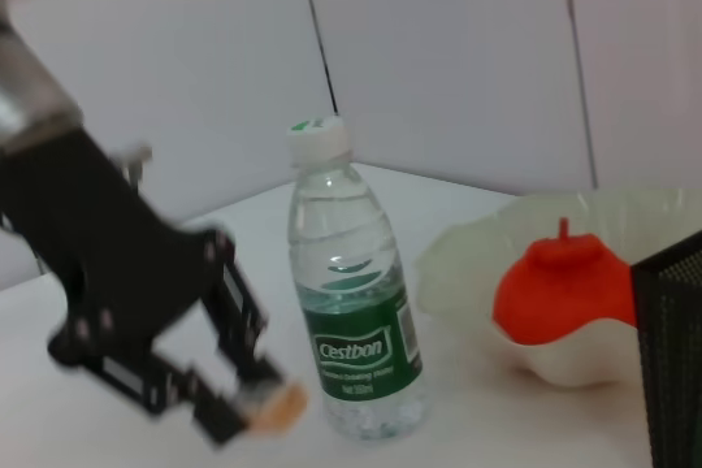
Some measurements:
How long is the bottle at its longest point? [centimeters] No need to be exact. Roughly 18 cm
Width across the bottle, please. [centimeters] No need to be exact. Roughly 6 cm
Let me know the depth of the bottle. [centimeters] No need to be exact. Roughly 42 cm
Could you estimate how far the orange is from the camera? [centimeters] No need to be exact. Roughly 45 cm
